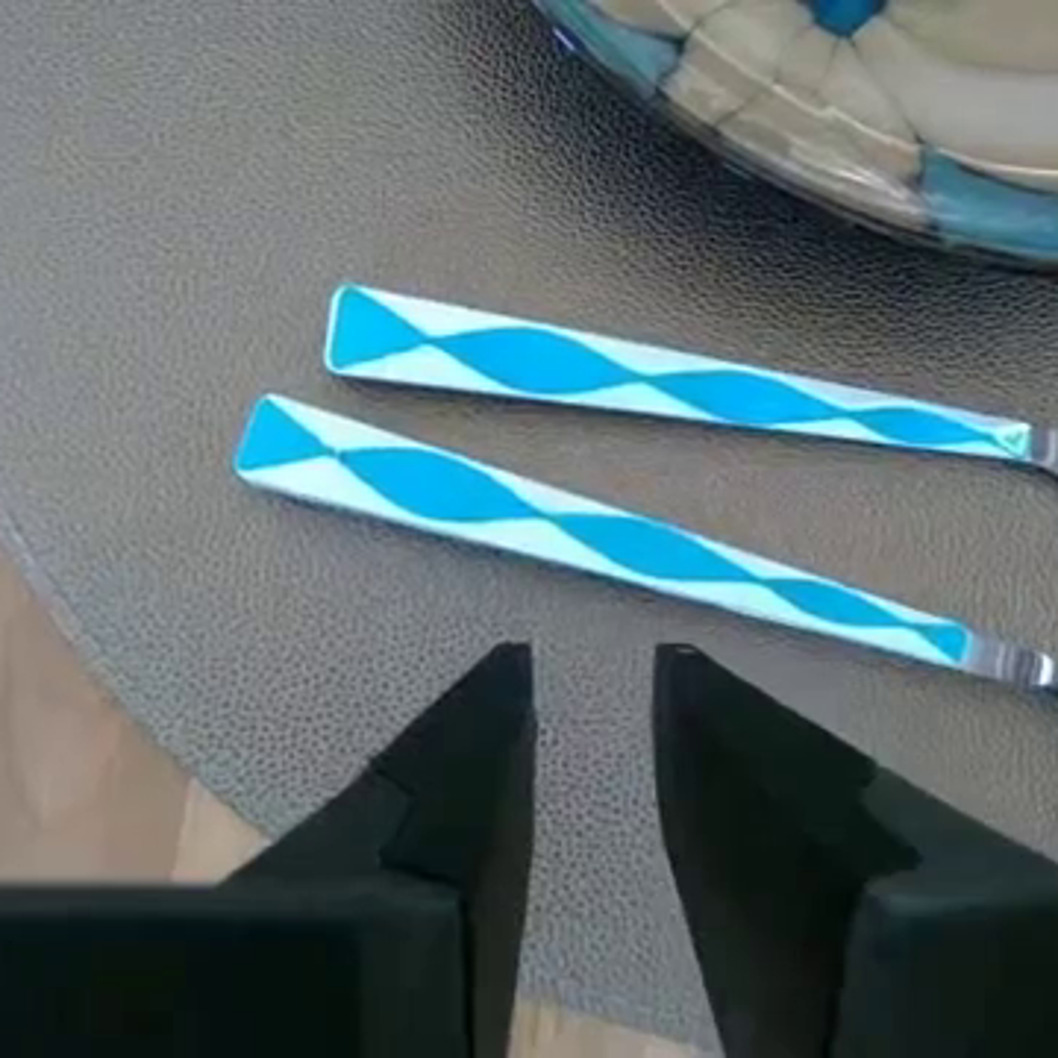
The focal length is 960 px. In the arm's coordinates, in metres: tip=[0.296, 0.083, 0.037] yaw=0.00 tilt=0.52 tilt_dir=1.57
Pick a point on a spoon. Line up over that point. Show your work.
Spoon: pixel (601, 545)
Where the gripper would land: (573, 689)
Gap right in the picture ≈ 0.004 m
Gap up in the picture ≈ 0.024 m
Picture right, in the arm's axes = (cos(yaw), sin(yaw)) = (cos(0.00), sin(0.00)) = (1.000, 0.000)
Picture up, in the arm's axes = (-sin(yaw), cos(yaw)) = (0.000, 1.000)
Move = gap right · picture right + gap up · picture up = 0.004 · (1.000, 0.000) + 0.024 · (0.000, 1.000) = (0.004, 0.024) m
New position = tip + move = (0.296, 0.083) + (0.004, 0.024) = (0.300, 0.107) m
Distance to move = √(0.004² + 0.024²) = 0.024 m
Lined up to begin with (within 0.02 m)? 0.024 ≥ 0.02, so no
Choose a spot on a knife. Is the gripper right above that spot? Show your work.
Knife: pixel (662, 383)
Where the gripper would land: (573, 689)
Gap right in the picture ≈ 0.015 m
Gap up in the picture ≈ 0.052 m
Picture right, in the arm's axes = (cos(yaw), sin(yaw)) = (cos(0.00), sin(0.00)) = (1.000, 0.000)
Picture up, in the arm's axes = (-sin(yaw), cos(yaw)) = (0.000, 1.000)
Move = gap right · picture right + gap up · picture up = 0.015 · (1.000, 0.000) + 0.052 · (0.000, 1.000) = (0.015, 0.052) m
New position = tip + move = (0.296, 0.083) + (0.015, 0.052) = (0.311, 0.135) m
Distance to move = √(0.015² + 0.052²) = 0.054 m
Lined up (within 0.02 m)? 0.054 ≥ 0.02, so no
